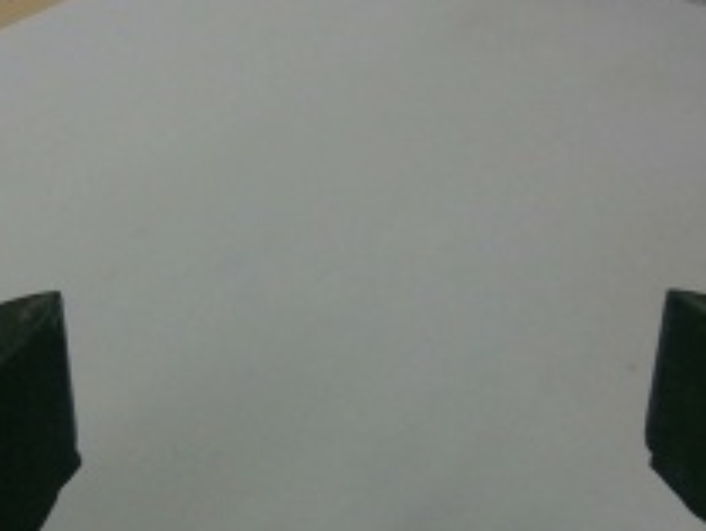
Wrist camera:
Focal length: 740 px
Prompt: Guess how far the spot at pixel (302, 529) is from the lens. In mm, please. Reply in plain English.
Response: Looks like 189 millimetres.

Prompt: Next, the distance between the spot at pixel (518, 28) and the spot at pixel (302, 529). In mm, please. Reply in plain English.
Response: approx 277 millimetres

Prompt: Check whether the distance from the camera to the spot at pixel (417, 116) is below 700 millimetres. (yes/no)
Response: Yes

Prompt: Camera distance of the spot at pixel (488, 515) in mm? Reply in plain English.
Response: 191 millimetres or so.

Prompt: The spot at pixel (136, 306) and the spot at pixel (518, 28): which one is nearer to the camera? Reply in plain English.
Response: The nearer one is the spot at pixel (136, 306).

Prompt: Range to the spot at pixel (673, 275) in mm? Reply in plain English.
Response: Its depth is about 250 millimetres.

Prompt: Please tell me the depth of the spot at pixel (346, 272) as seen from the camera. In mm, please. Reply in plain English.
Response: Close to 254 millimetres.

